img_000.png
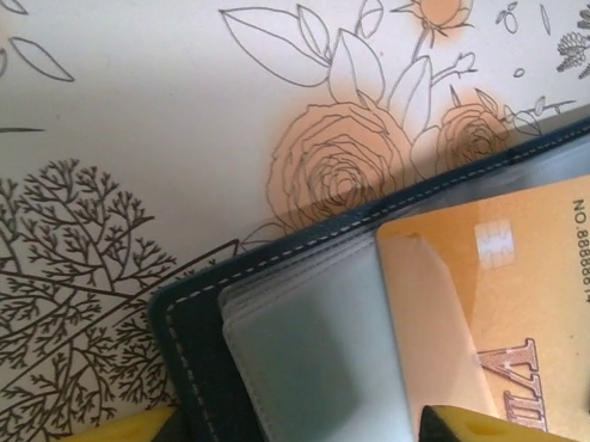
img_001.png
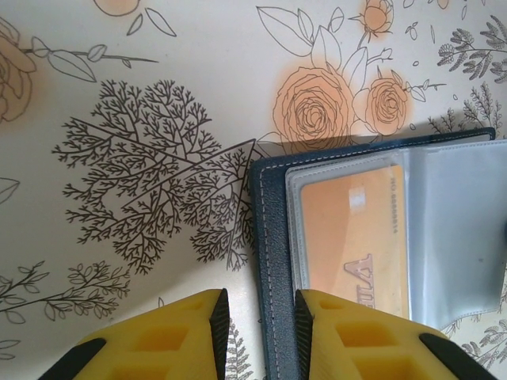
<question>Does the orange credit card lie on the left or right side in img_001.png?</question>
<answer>right</answer>
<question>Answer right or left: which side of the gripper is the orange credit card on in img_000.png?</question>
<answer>right</answer>
